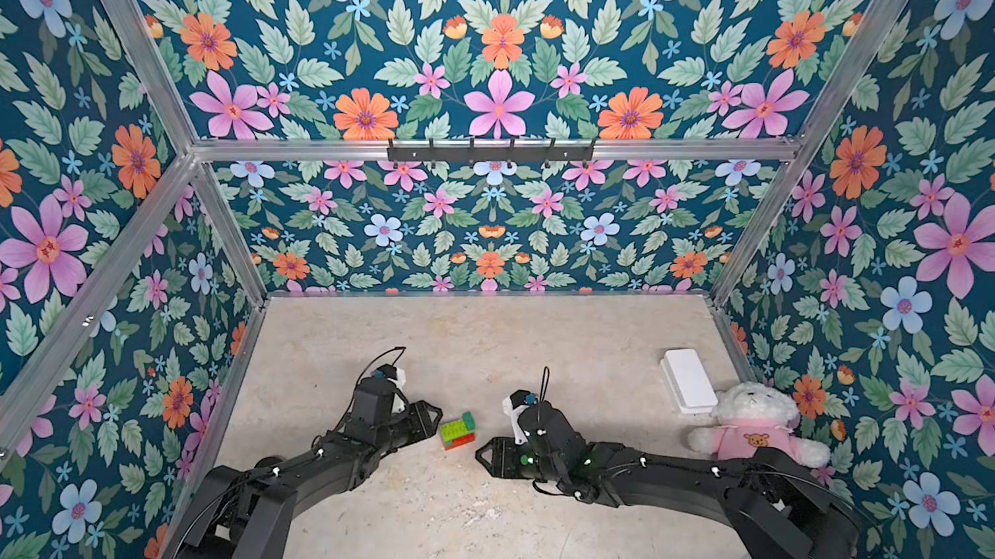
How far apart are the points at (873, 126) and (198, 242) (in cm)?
126.8
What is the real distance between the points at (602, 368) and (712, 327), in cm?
31.1
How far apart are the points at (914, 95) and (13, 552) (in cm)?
140.7
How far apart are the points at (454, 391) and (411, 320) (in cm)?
23.1
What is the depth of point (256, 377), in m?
1.08
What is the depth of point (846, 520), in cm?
47.1
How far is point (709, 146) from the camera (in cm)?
96.2
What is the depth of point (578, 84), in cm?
86.9
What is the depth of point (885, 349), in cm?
79.1
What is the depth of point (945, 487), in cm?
70.0
